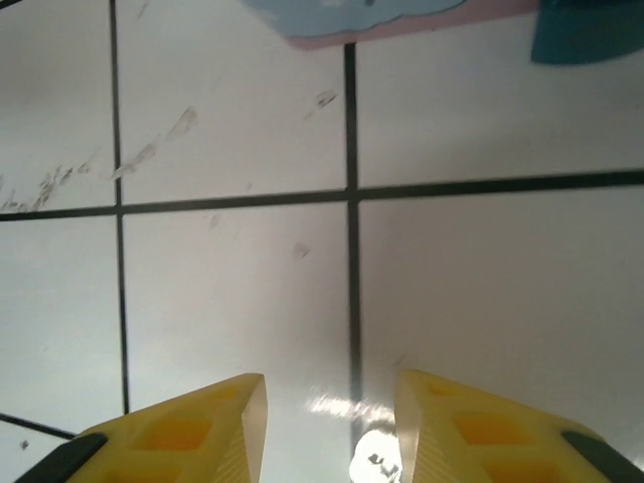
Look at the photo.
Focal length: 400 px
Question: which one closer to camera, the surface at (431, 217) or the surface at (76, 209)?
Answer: surface at (431, 217)

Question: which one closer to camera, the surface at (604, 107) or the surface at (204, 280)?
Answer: surface at (604, 107)

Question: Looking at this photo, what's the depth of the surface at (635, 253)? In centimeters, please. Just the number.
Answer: 9.1

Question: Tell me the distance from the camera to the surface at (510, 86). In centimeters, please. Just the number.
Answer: 10.0

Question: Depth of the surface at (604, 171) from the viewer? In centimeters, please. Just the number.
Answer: 9.3

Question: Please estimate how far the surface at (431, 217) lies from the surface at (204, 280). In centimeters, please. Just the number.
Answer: 8.2

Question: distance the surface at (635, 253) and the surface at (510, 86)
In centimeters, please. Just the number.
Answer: 5.0

